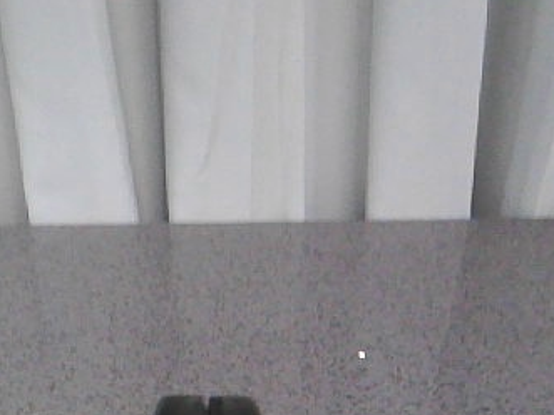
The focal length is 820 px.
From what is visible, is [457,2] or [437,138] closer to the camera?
[457,2]

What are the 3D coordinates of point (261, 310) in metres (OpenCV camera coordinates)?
(-0.012, 0.079, 0.633)

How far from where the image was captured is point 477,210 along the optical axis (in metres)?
0.804

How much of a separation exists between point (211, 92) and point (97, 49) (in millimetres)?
102

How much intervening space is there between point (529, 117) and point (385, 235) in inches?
6.27

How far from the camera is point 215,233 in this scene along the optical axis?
2.459ft

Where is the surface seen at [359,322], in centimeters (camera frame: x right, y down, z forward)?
(6.1, 8.6, 62.3)

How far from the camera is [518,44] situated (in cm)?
73.2

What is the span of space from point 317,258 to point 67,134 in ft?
0.802

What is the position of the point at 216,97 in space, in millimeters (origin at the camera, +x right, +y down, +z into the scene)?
(-52, -94, 710)

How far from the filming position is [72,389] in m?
0.540

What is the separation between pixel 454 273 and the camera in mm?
693

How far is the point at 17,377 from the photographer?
21.63 inches

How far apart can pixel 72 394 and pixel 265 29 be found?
33.3cm

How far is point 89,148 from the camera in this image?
727mm

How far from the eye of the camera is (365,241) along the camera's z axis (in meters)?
0.738

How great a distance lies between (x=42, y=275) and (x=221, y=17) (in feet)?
0.848

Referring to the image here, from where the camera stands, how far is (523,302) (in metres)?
0.656

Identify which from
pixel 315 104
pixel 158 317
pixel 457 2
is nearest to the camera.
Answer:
pixel 158 317

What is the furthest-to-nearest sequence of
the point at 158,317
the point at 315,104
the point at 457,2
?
the point at 315,104
the point at 457,2
the point at 158,317

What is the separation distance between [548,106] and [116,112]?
0.370 metres

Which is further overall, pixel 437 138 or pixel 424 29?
pixel 437 138

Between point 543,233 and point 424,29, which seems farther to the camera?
point 543,233
